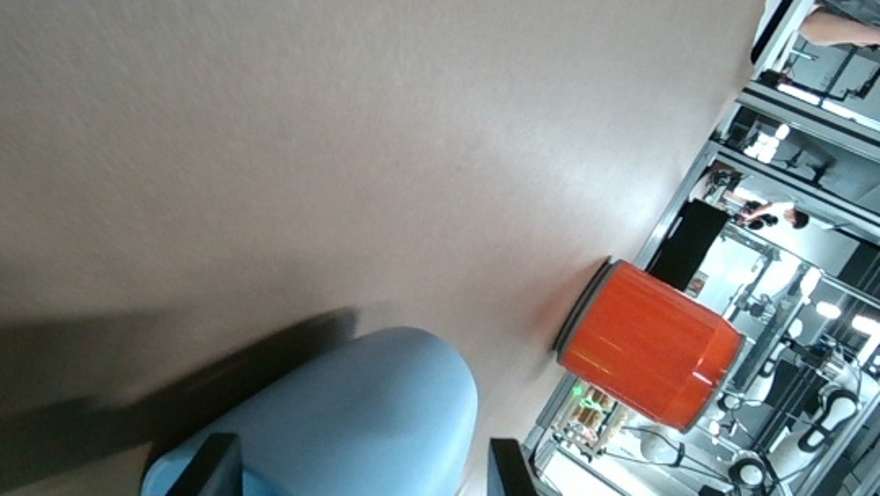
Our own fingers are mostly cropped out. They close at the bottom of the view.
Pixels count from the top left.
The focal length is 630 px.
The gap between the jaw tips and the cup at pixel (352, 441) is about 0.015 metres.
